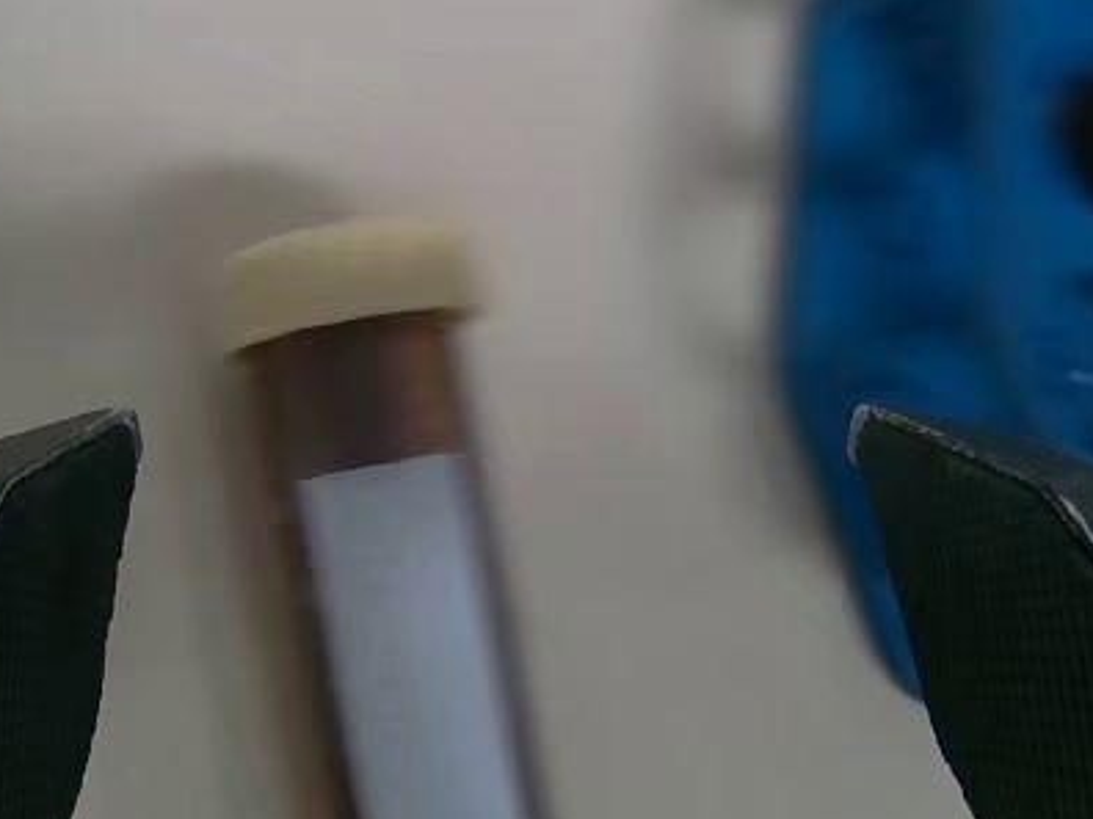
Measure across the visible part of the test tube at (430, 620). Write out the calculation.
True size: about 2.7 cm
Edge pixels: (301, 641), (505, 609)
Size in pixels = sqrt((505 - 301)^2 + (641 - 609)^2) = 206 px
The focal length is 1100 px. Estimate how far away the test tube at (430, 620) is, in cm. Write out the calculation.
Distance from the camera = focal length * true size / size in pixels = 1100 * 2.7 / 206 = 14.4 cm
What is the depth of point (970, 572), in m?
0.082
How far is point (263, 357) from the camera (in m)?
0.145
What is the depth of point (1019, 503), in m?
0.075
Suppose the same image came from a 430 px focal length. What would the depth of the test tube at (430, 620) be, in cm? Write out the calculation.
Distance from the camera = focal length * true size / size in pixels = 430 * 2.7 / 206 = 5.6 cm
